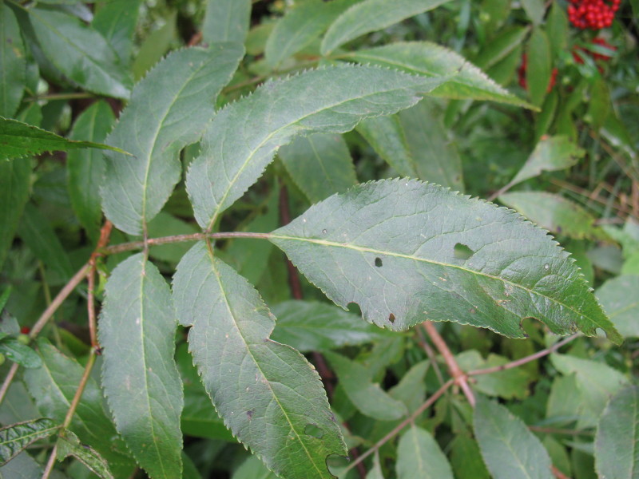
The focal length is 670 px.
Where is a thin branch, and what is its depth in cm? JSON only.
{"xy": [178, 239], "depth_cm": 23.0}
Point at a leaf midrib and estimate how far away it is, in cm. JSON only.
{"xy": [431, 262], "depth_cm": 19.5}
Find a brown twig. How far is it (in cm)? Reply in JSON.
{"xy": [523, 359], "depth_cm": 29.3}
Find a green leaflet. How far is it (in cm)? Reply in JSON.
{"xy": [428, 266], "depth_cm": 19.5}
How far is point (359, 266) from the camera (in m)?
0.200
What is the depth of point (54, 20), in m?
0.272
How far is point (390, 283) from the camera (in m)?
0.197
